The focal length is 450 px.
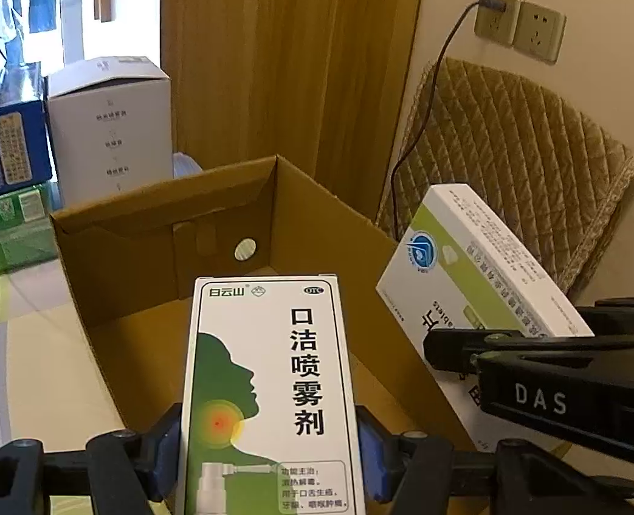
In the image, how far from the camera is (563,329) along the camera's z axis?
152 millimetres

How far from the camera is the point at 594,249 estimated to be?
1.849 ft

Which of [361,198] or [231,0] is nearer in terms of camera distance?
[231,0]

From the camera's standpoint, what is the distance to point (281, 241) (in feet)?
1.469

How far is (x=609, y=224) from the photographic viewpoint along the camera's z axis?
0.559m

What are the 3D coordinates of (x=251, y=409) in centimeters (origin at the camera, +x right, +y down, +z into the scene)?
(-1.9, 4.5, 12.8)

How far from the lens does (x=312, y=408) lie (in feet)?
0.426

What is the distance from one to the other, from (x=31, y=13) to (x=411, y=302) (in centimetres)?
196.6

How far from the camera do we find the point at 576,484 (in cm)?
7.1

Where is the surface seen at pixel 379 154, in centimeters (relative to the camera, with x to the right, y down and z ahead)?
(13.3, -21.9, 94.6)

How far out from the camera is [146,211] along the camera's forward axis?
0.346 metres

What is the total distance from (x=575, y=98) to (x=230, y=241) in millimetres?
561

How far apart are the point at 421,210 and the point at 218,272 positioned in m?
0.278

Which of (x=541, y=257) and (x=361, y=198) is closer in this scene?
(x=541, y=257)

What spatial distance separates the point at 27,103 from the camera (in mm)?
343

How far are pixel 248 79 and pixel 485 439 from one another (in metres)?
0.641

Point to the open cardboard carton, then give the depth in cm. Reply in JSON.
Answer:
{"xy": [183, 257], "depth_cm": 39.6}

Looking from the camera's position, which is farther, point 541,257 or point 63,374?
point 541,257

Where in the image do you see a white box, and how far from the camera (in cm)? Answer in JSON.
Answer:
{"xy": [110, 129], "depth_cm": 42.3}
